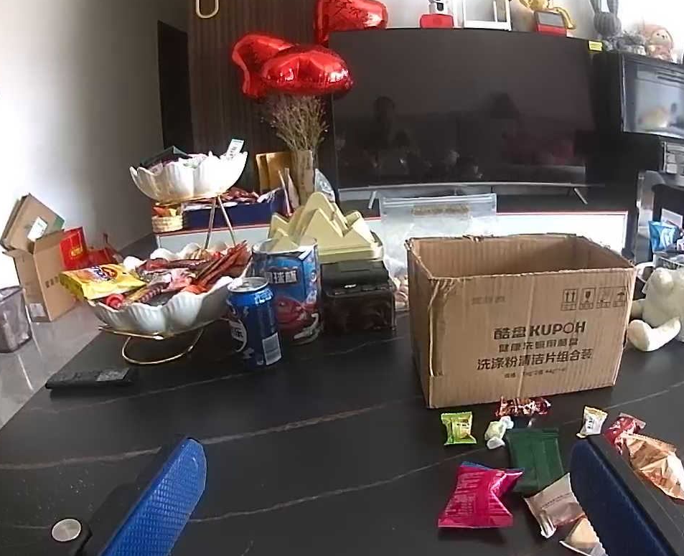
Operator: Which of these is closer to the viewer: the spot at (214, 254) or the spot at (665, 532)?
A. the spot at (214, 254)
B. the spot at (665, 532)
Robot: B
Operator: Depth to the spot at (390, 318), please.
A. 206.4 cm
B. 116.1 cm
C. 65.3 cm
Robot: C
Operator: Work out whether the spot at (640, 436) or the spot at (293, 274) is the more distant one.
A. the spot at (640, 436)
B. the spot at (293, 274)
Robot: B
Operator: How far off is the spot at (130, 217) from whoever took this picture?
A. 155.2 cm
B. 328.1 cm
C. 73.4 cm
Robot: B
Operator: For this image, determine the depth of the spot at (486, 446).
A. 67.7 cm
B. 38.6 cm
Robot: B
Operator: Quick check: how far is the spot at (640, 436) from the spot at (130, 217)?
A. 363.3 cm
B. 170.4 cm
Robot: A
